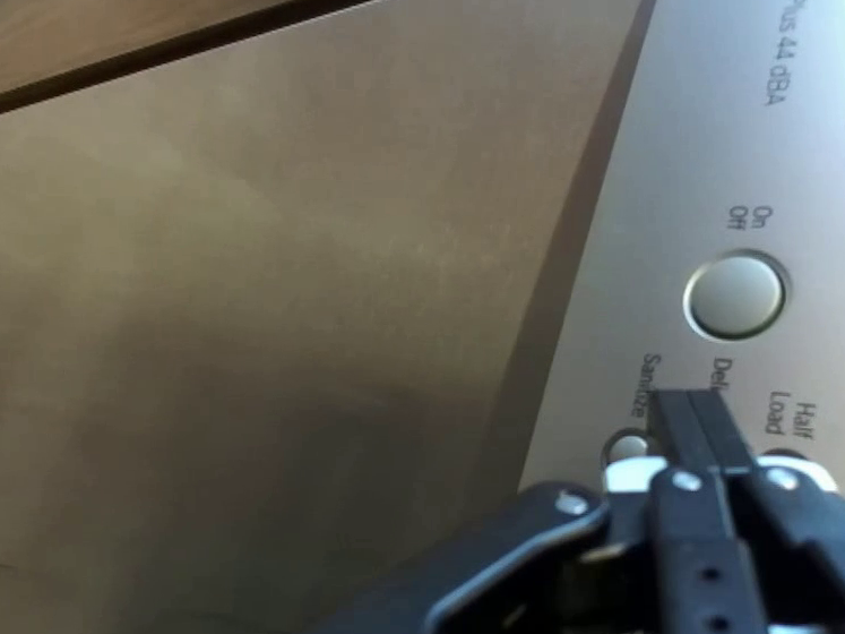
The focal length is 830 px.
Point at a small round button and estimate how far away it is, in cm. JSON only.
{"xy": [733, 298], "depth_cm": 19.5}
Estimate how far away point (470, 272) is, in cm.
26.1
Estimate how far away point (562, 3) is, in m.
0.280
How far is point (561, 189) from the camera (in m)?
0.253
